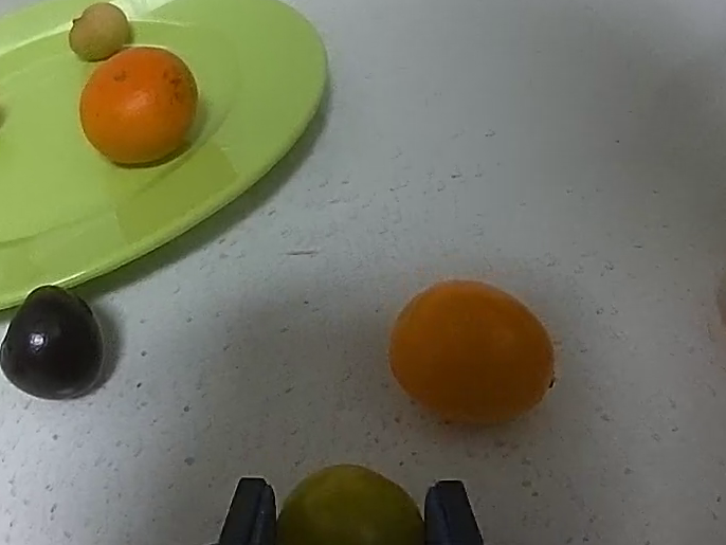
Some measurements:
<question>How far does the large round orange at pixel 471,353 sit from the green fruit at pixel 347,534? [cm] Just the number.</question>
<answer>4.6</answer>
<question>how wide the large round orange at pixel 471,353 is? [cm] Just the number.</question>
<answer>3.6</answer>
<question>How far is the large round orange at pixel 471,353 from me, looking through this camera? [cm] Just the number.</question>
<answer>13.4</answer>
